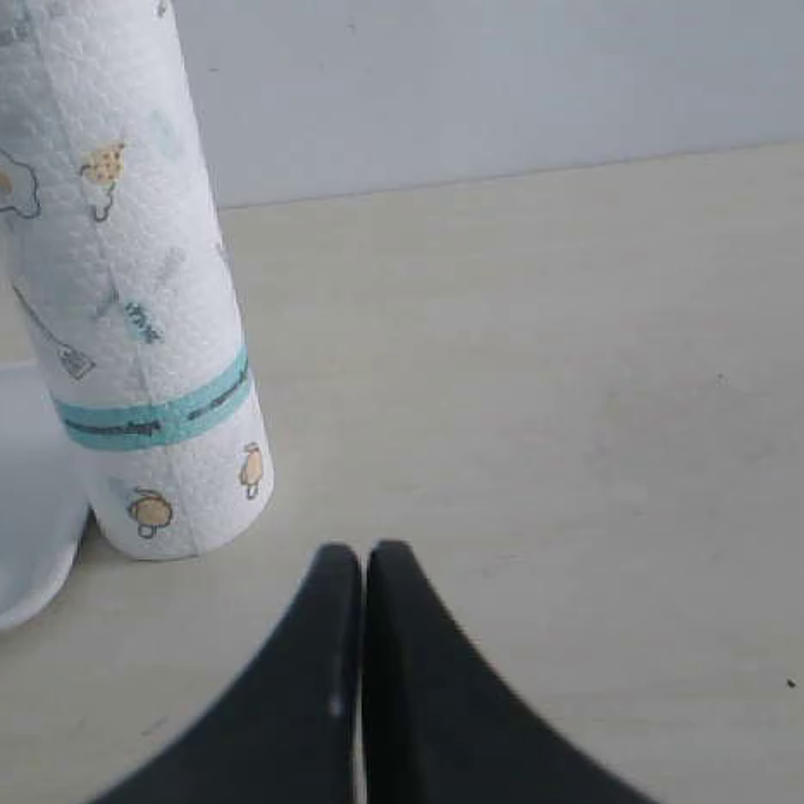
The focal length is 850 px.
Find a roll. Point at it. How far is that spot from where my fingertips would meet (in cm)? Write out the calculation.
Where the fingertips would meet: pixel (365, 604), depth ≈ 12.0 cm
Roll: pixel (114, 274), depth ≈ 29.8 cm
Forward = object depth − fingertip depth = 29.8 − 12.0 = 17.8 cm
Right of the fingertips ≈ -8.9 cm
Down from the fingertips ≈ -6.8 cm
Distance = √(forward² + right² + down²) = √(17.8² + (-8.9)² + (-6.8)²) = 21.0 cm
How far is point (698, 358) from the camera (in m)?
0.46
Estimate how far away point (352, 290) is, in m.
0.56
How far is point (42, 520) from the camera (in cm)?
40.0
